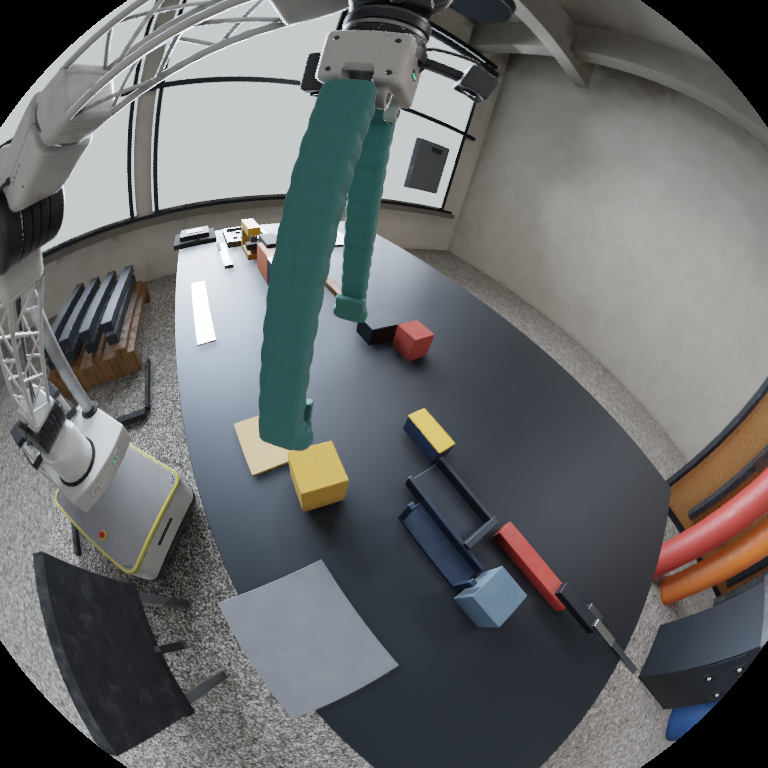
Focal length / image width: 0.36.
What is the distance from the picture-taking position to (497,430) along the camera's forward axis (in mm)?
690

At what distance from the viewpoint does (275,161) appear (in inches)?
90.00

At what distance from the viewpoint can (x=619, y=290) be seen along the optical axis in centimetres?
270.5

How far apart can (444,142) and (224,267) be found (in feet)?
13.691

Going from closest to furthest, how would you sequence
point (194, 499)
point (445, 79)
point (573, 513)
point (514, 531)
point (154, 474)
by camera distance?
point (514, 531) < point (573, 513) < point (154, 474) < point (194, 499) < point (445, 79)

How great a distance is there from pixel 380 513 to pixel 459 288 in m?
1.187

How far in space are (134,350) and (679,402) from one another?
5.909 meters

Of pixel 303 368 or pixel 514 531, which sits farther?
pixel 514 531

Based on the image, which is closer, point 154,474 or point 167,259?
point 154,474

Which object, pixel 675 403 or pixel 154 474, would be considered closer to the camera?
pixel 154 474

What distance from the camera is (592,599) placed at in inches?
14.58

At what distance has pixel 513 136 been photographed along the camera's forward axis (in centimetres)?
292.5

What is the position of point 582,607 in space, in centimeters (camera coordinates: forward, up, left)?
(32.4, -44.7, -39.7)

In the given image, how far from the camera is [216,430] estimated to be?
1.685 feet

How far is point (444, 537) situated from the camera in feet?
1.492

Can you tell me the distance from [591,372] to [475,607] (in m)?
3.687

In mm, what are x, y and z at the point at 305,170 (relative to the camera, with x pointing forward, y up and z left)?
(122, 122, 45)

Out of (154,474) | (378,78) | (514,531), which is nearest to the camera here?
(378,78)

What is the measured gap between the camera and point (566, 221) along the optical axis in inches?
117.21

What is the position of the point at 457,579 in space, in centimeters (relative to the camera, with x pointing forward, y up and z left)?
(39.8, -34.7, -13.1)

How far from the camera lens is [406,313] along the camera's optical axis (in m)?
1.011

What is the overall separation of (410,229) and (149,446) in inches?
180.66

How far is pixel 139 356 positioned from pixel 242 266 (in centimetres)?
130.8
